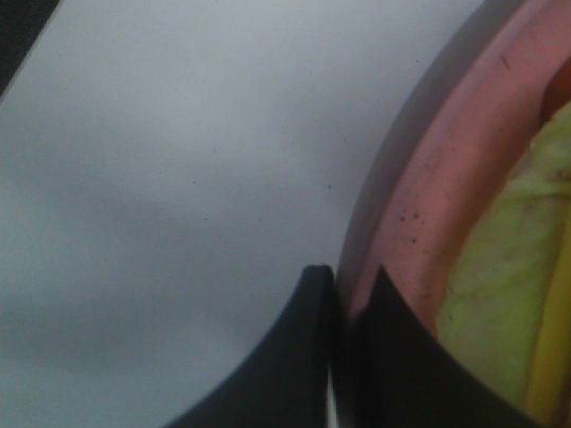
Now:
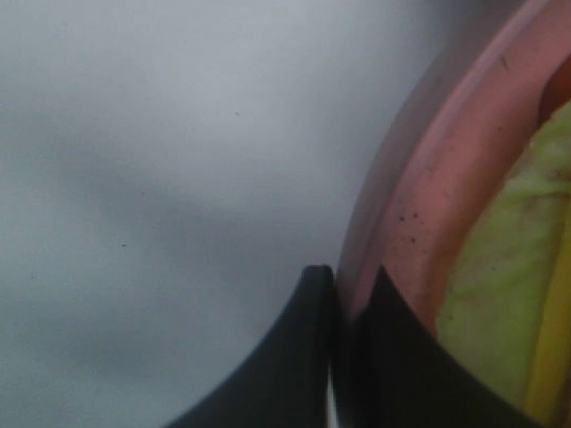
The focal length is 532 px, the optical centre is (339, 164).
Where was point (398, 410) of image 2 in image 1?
on the gripper
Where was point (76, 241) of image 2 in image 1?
[293, 175]
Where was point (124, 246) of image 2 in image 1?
[329, 177]
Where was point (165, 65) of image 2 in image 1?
[365, 10]
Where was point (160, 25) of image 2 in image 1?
out of view
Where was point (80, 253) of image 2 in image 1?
[296, 185]
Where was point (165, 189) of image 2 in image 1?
[363, 123]
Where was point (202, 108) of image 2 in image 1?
[392, 47]
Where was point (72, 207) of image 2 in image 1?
[291, 144]
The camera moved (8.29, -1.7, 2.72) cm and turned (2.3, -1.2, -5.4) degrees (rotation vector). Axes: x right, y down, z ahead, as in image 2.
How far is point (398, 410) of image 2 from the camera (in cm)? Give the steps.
Same point in image 1: it moves with the camera, so can't triangulate
Depth ≈ 6.5 cm
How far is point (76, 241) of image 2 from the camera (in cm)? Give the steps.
Same point in image 1: (293, 175)
Lens distortion: small
With the camera's turn undone = (293, 175) rotated by (-2.3, 1.2, 5.4) degrees = (302, 192)
Disparity in x = 302 - 76 = 226 px
Pixels from centre = 302 - 339 = -37 px
Depth = (focal length · move right - pixels from centre · move ahead) / disparity = (532 · 8.29 - (-37) · 2.72) / 226 = (4410.28 - (-100.64)) / 226 = 4510.92 / 226 = 20.0 cm
